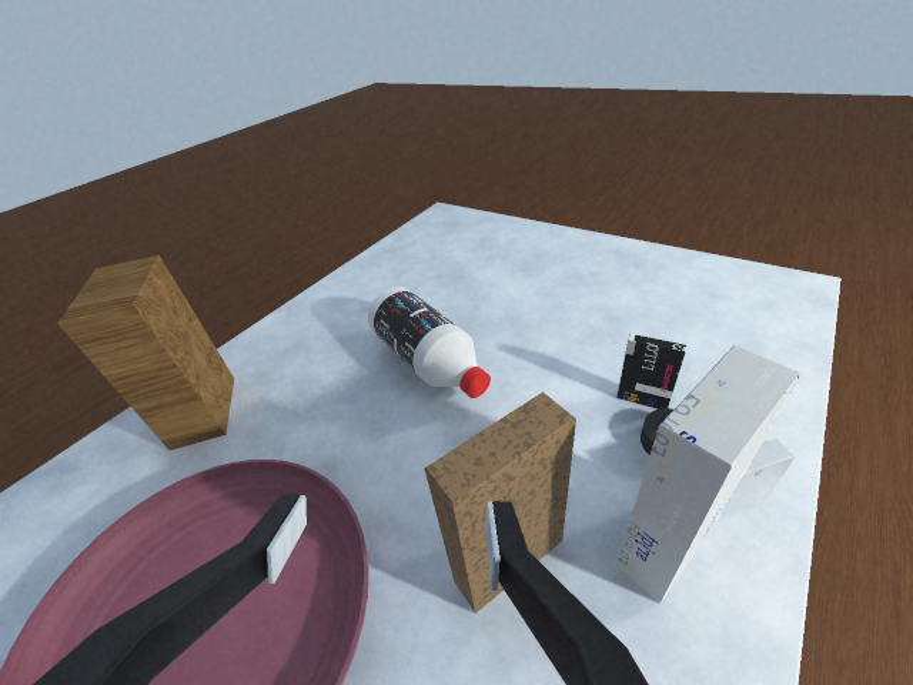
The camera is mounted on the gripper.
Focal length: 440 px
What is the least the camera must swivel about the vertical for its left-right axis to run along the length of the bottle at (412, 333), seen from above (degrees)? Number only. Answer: 53
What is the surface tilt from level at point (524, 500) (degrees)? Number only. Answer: 90
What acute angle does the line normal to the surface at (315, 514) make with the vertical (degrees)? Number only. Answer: 24
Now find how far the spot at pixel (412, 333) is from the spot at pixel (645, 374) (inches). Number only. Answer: 9.3
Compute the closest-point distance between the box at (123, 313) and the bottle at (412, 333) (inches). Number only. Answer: 6.9
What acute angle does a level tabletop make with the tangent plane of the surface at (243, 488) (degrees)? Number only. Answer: 30
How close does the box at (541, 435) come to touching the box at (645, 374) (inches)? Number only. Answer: 6.2
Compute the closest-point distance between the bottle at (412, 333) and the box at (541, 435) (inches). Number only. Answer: 4.9
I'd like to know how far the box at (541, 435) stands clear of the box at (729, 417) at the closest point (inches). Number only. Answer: 1.6
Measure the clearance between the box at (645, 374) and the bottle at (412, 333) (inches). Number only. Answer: 5.1
